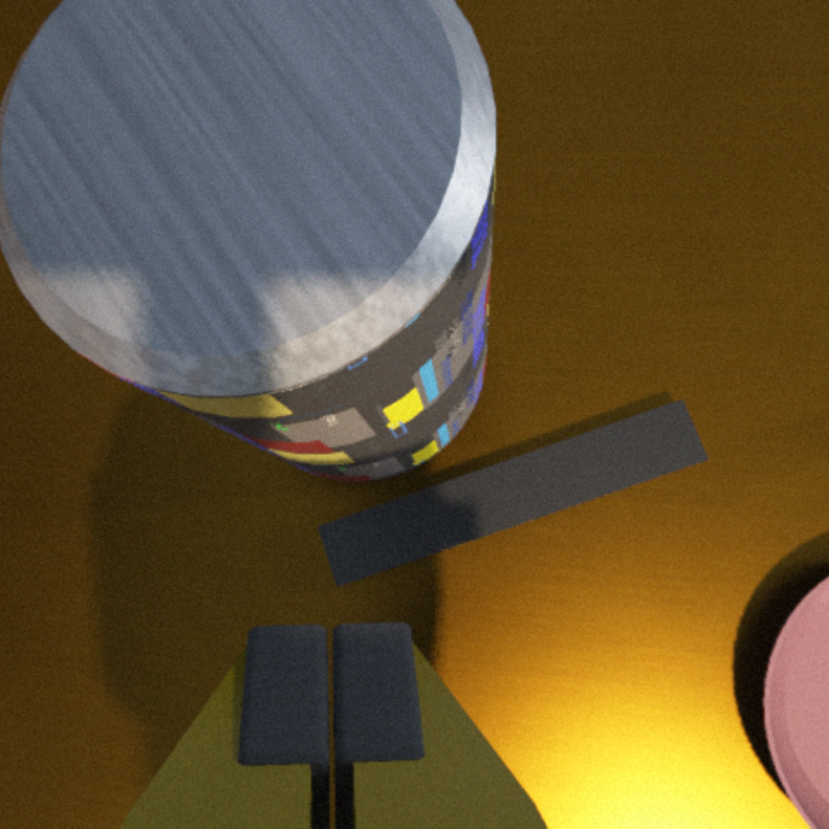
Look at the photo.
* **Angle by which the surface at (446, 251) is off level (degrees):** 45
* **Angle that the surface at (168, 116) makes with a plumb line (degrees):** 90
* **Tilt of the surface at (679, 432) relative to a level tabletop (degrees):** 0
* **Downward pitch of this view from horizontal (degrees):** 79
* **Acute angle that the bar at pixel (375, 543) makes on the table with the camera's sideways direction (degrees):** 19
